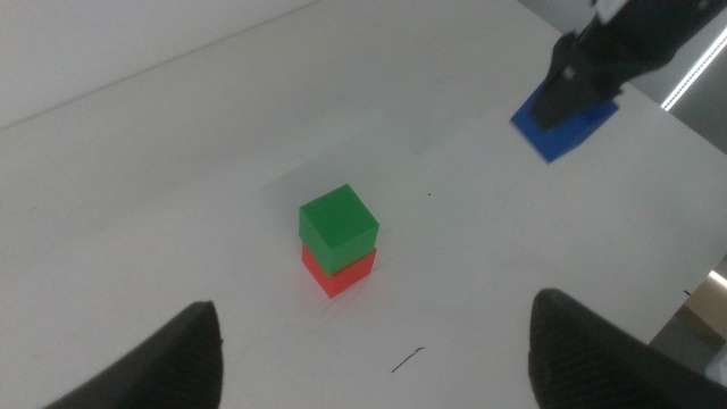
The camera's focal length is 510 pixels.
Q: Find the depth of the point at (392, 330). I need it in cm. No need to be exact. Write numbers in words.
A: fifty centimetres
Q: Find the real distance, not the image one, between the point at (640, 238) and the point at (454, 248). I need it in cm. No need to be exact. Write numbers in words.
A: twenty-one centimetres
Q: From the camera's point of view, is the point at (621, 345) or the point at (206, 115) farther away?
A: the point at (206, 115)
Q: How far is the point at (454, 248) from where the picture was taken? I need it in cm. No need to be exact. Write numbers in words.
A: fifty-seven centimetres
